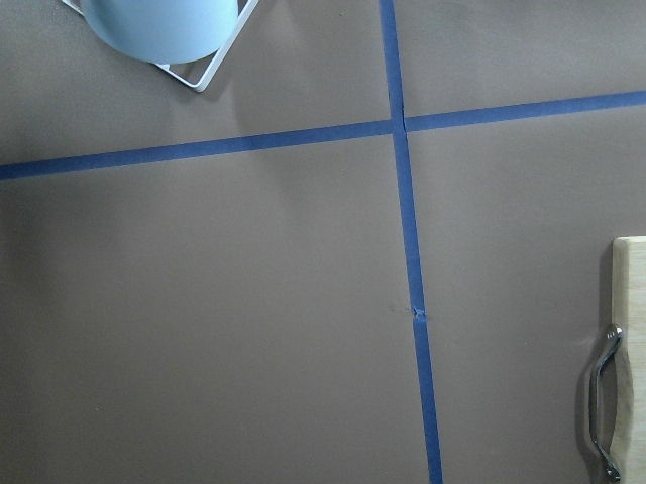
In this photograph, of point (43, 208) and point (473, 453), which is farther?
point (473, 453)

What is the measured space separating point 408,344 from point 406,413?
0.169 ft

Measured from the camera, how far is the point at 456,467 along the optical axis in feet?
1.13

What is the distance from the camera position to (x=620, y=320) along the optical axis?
331 mm

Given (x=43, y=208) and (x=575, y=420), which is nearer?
(x=43, y=208)

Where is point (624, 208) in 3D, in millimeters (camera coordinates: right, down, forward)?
(215, -26, 334)

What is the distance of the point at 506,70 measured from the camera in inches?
12.76

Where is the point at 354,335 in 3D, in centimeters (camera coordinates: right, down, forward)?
(2.2, 6.5, 33.5)

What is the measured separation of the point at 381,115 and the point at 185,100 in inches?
5.27

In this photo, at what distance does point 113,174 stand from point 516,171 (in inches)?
10.99

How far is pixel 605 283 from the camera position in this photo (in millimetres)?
338

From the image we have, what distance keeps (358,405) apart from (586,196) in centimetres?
22.1

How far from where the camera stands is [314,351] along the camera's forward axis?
33.5 centimetres

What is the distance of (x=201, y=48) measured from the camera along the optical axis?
0.23 meters

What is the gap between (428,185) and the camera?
0.33m

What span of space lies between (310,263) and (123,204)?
0.14m

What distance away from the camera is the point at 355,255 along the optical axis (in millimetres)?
331

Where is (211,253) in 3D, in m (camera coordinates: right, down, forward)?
(-0.078, 0.006, 0.328)

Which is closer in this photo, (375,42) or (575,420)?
(375,42)

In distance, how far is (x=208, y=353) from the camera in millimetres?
333

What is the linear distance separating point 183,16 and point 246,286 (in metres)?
0.18
